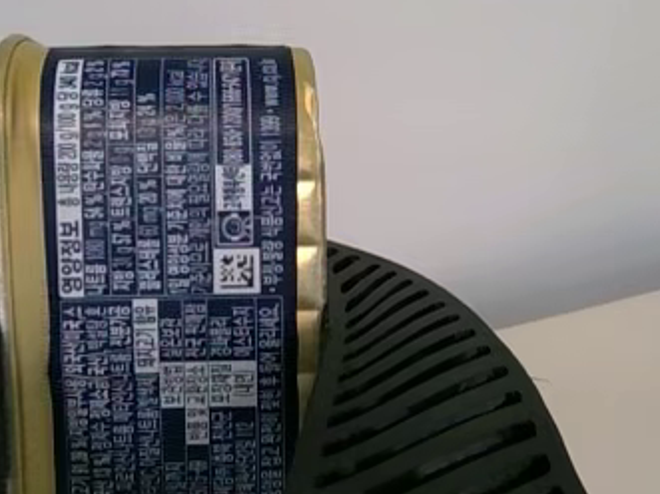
Could you estimate how far the wall @ <489, 6> is from the camera? Tell me briefly.
Answer:
The range from the camera to the wall @ <489, 6> is 55.8 cm.
At what distance from the camera does the spot at pixel <134, 271> appear? Tell me briefly.
Answer:
The depth of the spot at pixel <134, 271> is 10.4 cm.
how far away is the spot at pixel <339, 108> from the camera in this shot
Tell me briefly.
Answer:
Looking through the camera, the spot at pixel <339, 108> is about 56.5 cm away.
Depth of the spot at pixel <330, 184> from the viewer? Tell me briefly.
Answer:
The range from the camera to the spot at pixel <330, 184> is 59.4 cm.
Find the distance between the spot at pixel <198, 168> and the camera. Tell me briefly.
Answer:
The spot at pixel <198, 168> has a depth from the camera of 10.4 cm.
distance camera the spot at pixel <565, 351>
Tell me briefly.
Answer:
Relative to the camera, the spot at pixel <565, 351> sits at a depth of 64.0 cm.
